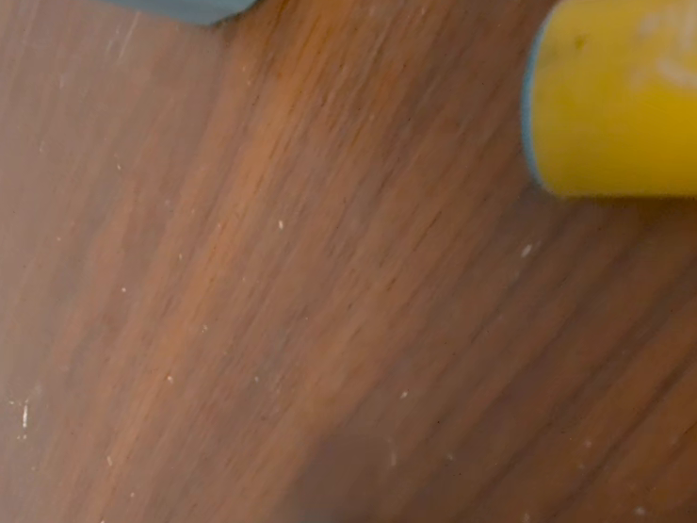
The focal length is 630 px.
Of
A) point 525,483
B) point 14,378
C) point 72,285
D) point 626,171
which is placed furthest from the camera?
point 14,378

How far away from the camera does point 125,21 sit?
0.23 metres

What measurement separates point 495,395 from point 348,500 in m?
0.04

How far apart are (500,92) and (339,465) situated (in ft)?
0.25

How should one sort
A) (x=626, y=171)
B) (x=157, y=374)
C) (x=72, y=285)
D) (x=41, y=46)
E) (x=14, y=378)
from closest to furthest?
1. (x=626, y=171)
2. (x=157, y=374)
3. (x=72, y=285)
4. (x=14, y=378)
5. (x=41, y=46)

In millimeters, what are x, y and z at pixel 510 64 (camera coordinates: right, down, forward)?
(29, -32, 124)

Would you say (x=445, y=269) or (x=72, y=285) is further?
(x=72, y=285)

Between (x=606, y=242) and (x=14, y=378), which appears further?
(x=14, y=378)

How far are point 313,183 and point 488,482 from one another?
2.97 inches

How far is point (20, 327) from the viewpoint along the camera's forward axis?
259 millimetres

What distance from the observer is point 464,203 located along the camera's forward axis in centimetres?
12.5

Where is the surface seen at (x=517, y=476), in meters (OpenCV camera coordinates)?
(0.029, 0.035, 0.108)

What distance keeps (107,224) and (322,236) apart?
0.11 metres

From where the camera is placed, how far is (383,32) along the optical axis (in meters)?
0.15

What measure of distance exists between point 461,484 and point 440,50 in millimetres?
79

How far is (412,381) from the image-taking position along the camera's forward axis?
0.13m

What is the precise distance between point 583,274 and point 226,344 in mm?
93

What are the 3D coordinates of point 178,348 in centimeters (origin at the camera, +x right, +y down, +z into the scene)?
(-4.9, 2.4, 18.0)

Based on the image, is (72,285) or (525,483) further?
(72,285)

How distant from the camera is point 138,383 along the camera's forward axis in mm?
191

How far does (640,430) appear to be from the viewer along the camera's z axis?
0.319 ft

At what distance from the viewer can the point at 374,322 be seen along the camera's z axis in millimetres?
134

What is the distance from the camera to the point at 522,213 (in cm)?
11.7
